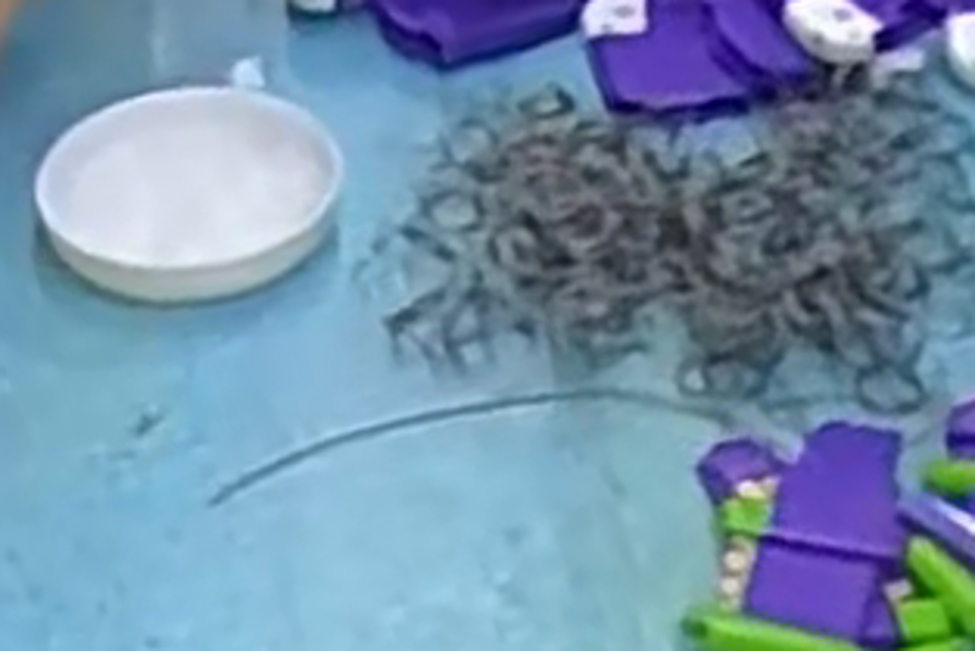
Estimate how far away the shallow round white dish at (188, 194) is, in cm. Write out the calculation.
Endpoints: (33, 194), (339, 194)
Real span: about 9.4 cm
Span in the image = 339 - 33 = 306 px
Focal length: about 2300 px
Distance from the camera = focal length * real span / span in the image = 2300 * 9.4 / 306 = 70.7 cm
